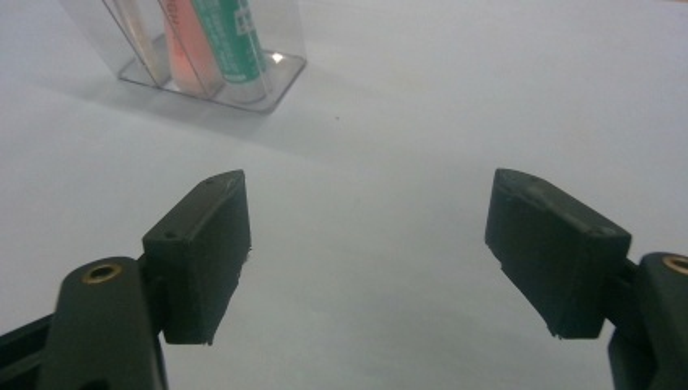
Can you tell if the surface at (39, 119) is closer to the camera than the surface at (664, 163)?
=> No
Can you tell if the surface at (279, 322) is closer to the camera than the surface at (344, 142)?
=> Yes
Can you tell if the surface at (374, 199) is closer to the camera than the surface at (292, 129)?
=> Yes
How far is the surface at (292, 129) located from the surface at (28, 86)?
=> Roughly 20.2 cm
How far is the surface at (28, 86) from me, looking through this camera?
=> Roughly 24.9 cm
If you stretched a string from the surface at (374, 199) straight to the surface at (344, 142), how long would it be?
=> Roughly 4.1 cm
